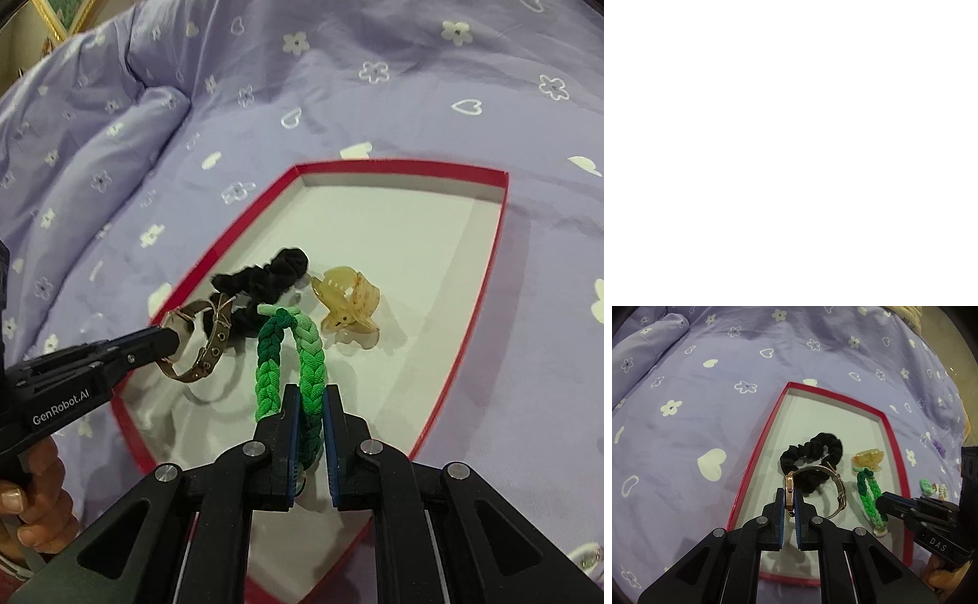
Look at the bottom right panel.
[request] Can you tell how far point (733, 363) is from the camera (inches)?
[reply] I'd say 9.8 inches.
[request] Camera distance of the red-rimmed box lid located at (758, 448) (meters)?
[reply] Close to 0.152 meters.
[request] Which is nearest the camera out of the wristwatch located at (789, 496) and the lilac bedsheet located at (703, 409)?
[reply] The wristwatch is in front.
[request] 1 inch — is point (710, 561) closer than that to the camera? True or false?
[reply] False
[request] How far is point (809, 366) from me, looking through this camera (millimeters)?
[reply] Looks like 294 millimeters.
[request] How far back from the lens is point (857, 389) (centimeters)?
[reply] Point (857, 389) sits about 29.1 centimeters away.
